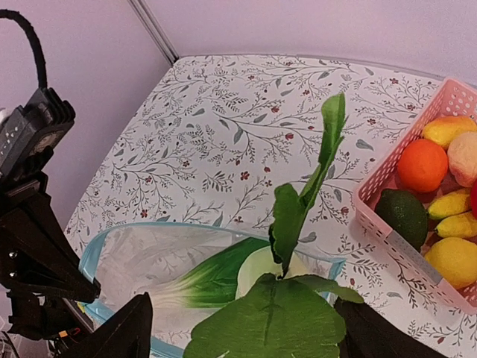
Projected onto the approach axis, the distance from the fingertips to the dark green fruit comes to 15.8 cm.
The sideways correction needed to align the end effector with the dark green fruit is 18.8 cm to the right.
